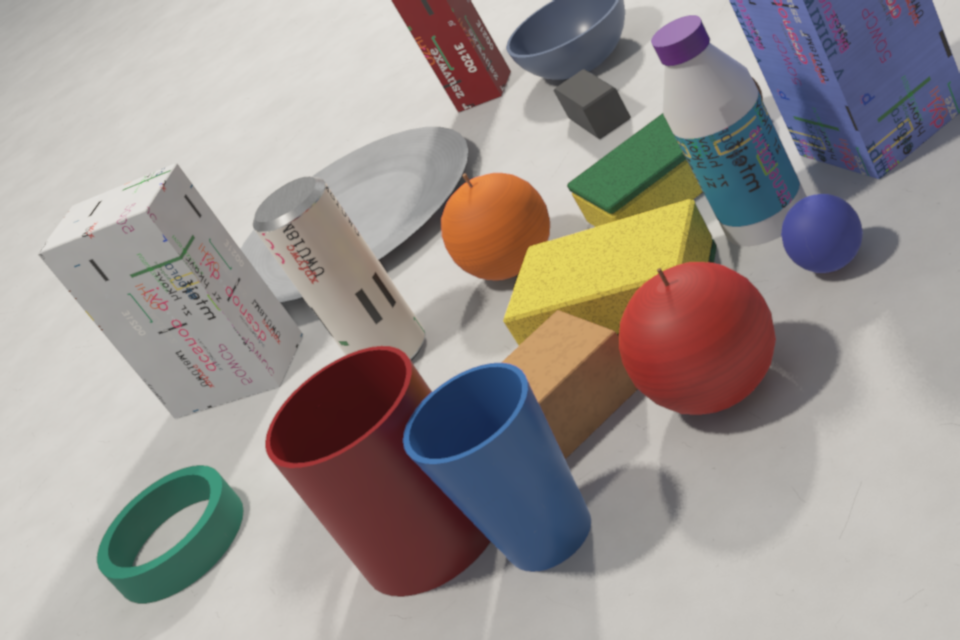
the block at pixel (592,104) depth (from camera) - 100.3 cm
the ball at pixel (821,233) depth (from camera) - 72.9 cm
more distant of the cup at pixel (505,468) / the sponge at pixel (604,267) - the sponge
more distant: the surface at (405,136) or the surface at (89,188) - the surface at (89,188)
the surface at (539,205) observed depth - 89.9 cm
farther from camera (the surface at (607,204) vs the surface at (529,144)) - the surface at (529,144)
